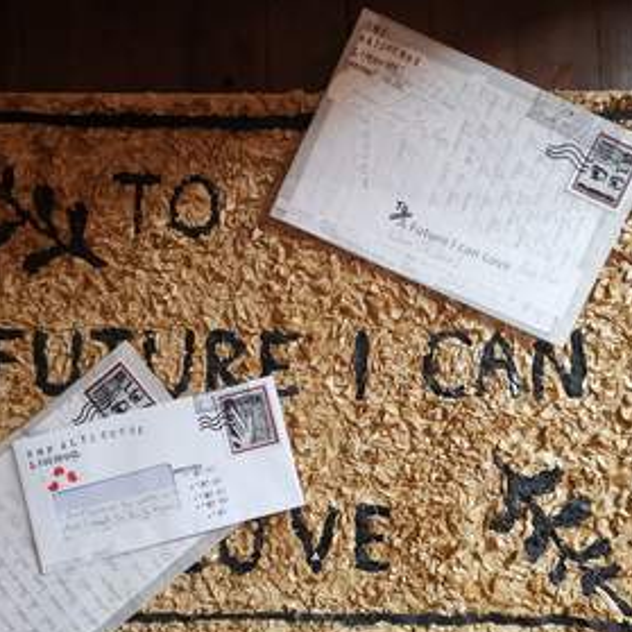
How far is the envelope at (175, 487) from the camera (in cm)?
60.0
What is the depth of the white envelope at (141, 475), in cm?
60.0
